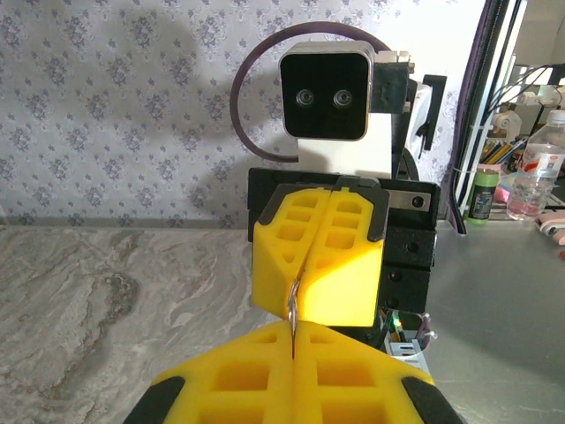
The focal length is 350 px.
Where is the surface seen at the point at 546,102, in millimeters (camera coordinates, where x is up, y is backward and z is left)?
(307, -958, -725)

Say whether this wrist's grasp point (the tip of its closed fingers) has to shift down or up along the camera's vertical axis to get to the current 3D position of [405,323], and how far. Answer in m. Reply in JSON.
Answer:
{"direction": "down", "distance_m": 0.127}

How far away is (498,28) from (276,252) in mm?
633

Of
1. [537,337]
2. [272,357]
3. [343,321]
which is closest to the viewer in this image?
[272,357]

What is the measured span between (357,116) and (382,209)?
0.048 metres

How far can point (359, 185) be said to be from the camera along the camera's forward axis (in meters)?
0.162

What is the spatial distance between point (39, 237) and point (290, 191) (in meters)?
0.716

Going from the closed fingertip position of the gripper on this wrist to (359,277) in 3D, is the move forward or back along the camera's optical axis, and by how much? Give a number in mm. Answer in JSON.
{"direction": "forward", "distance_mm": 24}

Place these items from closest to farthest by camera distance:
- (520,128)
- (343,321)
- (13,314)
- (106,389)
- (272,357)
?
(272,357) → (343,321) → (106,389) → (13,314) → (520,128)

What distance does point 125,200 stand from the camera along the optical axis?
76.7 centimetres

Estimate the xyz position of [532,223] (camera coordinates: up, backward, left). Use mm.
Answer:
(-22, -723, -519)

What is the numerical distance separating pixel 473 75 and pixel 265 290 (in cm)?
64.0

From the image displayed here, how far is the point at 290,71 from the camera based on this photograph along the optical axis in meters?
0.154

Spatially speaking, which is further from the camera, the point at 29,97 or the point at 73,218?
the point at 73,218

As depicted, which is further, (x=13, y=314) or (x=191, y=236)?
(x=191, y=236)

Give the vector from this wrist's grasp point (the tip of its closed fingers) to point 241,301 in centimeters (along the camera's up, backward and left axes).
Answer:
(-10.3, -44.3, 7.1)

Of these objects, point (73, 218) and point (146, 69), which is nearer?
point (146, 69)

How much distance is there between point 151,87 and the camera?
0.644 m

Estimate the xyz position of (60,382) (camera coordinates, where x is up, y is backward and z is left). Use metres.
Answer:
(-0.206, -0.415, 0.275)

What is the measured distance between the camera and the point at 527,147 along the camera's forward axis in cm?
69.2

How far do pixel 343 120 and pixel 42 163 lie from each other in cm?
78.4

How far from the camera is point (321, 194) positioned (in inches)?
6.06

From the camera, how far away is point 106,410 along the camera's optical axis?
38.7 cm

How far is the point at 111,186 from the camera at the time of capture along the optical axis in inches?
29.57

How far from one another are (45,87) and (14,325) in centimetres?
43.3

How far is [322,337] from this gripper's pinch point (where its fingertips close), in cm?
1.6

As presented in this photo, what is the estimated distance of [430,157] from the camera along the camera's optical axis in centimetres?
69.8
